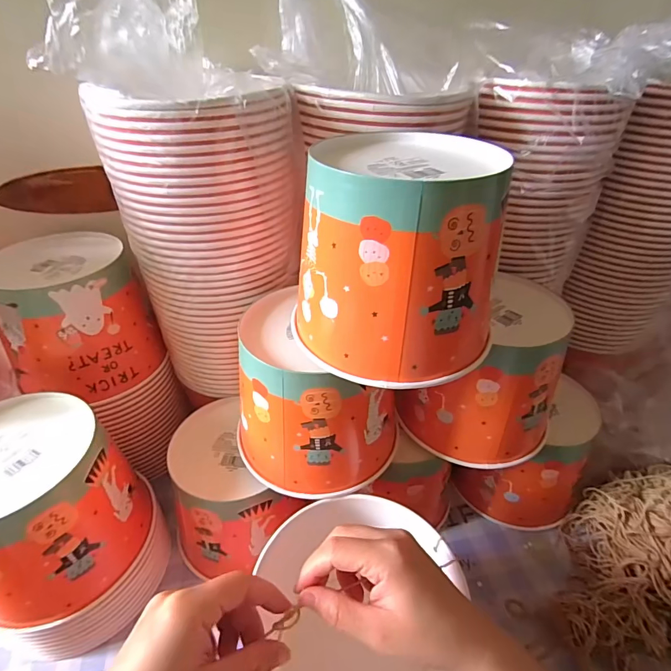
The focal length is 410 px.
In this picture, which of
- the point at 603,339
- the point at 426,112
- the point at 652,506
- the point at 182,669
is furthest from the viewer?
the point at 603,339

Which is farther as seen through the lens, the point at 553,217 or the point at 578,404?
the point at 578,404

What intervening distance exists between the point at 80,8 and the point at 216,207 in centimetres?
14.2

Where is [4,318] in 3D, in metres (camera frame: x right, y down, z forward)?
(-0.309, -0.016, 0.380)

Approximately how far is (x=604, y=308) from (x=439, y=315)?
0.370 metres

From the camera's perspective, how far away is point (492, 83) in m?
0.362

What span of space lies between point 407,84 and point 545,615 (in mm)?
520

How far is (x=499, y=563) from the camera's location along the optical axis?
452mm

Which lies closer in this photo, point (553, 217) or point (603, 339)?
point (553, 217)

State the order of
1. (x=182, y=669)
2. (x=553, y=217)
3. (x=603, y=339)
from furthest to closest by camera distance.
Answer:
(x=603, y=339), (x=553, y=217), (x=182, y=669)

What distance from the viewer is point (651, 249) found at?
0.461 m

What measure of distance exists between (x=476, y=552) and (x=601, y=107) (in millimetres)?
462

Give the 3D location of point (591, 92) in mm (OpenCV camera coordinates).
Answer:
(213, -202, 339)

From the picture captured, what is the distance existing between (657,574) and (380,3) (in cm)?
63.7

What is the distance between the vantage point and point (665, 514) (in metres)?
0.425

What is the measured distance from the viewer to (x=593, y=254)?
0.488 meters

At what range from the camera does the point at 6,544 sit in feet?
0.965

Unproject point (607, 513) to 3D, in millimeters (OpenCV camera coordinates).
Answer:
(299, 196, 448)

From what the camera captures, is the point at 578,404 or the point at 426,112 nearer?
the point at 426,112

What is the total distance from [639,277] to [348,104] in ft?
1.305

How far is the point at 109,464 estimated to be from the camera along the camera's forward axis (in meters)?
0.355

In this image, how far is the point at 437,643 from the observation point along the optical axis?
9.09 inches

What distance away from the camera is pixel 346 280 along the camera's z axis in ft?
0.843
